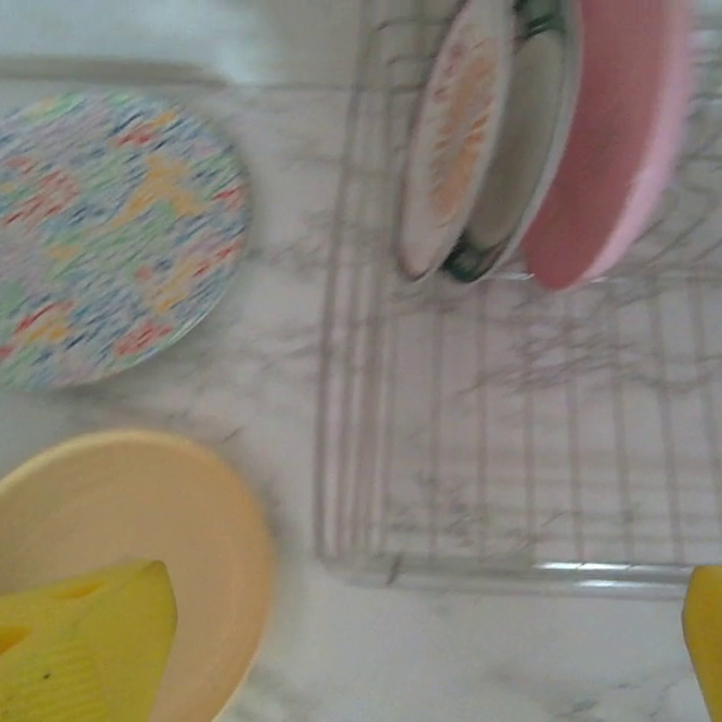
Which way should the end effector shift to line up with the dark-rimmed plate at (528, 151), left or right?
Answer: right
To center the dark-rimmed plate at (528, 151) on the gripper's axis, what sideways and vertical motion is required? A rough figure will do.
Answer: right 5 cm and up 5 cm
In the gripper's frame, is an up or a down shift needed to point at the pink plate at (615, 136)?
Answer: up
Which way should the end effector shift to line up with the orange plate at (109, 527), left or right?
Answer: left
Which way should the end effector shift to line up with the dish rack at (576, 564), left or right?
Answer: right
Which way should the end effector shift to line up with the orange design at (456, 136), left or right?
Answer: right
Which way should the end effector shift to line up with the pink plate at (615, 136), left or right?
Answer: right
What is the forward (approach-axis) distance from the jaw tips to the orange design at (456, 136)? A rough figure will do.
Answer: 34 cm
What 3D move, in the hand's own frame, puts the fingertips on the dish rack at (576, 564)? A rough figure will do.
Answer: right 9 cm, down 20 cm and forward 22 cm
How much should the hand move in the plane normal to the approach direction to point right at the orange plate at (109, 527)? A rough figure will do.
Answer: left 20 cm and down 17 cm
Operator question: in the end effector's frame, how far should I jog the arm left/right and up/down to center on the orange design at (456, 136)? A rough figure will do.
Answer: right 2 cm and up 5 cm
